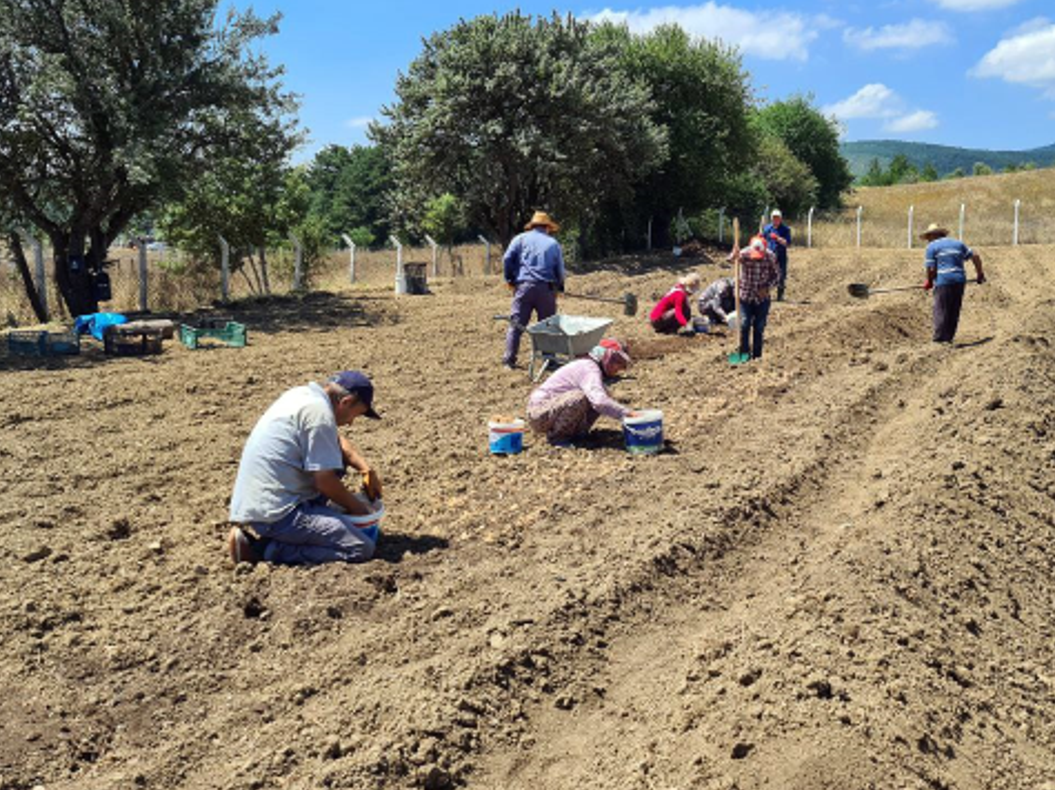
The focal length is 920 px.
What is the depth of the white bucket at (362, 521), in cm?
531.2
